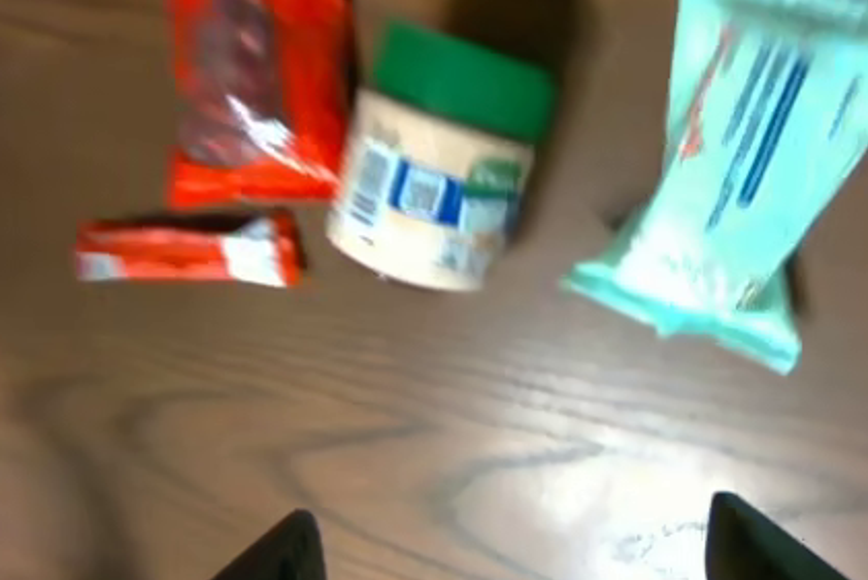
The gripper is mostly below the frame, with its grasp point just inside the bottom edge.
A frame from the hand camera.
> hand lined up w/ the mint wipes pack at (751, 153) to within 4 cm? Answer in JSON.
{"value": false}
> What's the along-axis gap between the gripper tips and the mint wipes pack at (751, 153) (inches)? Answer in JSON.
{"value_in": 6.1}
